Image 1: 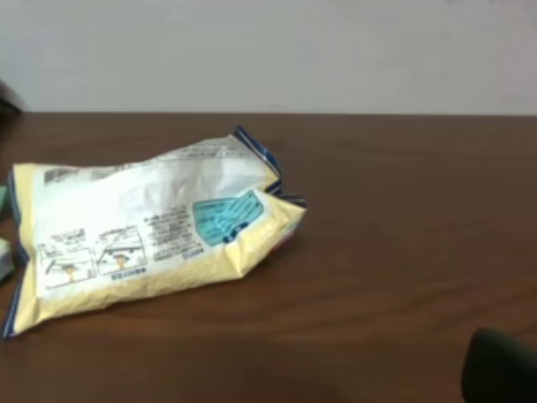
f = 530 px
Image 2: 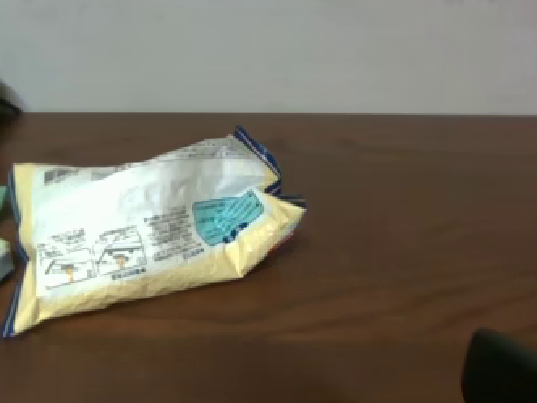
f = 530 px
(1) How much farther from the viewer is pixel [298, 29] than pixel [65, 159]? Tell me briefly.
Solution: The distance from the camera to pixel [298, 29] exceeds that to pixel [65, 159] by 77 millimeters.
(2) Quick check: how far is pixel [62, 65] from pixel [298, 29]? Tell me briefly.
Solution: The estimated distance from pixel [298, 29] to pixel [62, 65] is 258 millimeters.
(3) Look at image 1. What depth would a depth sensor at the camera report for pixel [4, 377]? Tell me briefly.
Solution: The distance from the camera to pixel [4, 377] is 272 millimeters.
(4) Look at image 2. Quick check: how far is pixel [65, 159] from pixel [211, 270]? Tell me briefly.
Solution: A string stretched from pixel [65, 159] to pixel [211, 270] would measure 231 millimeters.
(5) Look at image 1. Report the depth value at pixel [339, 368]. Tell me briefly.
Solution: The distance from the camera to pixel [339, 368] is 305 millimeters.
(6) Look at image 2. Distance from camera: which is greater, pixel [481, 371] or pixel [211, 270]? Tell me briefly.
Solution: Between pixel [481, 371] and pixel [211, 270], the object deeper in the scene is pixel [211, 270].
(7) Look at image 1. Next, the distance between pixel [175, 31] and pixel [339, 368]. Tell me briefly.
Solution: The distance of pixel [175, 31] from pixel [339, 368] is about 389 millimeters.
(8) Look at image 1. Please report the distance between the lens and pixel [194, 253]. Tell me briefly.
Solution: Looking through the camera, pixel [194, 253] is about 333 millimeters away.
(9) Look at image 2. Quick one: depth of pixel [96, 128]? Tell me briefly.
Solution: The z-distance from the camera to pixel [96, 128] is 545 millimeters.
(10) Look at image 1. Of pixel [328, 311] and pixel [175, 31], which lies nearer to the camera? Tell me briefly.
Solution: Looking at pixel [328, 311] and pixel [175, 31], the camera sits closer to pixel [328, 311].
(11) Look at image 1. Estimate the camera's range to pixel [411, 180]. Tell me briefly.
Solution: The distance from the camera to pixel [411, 180] is 499 millimeters.
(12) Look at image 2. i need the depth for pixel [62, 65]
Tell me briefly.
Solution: The estimated depth of pixel [62, 65] from the camera is 548 millimeters.
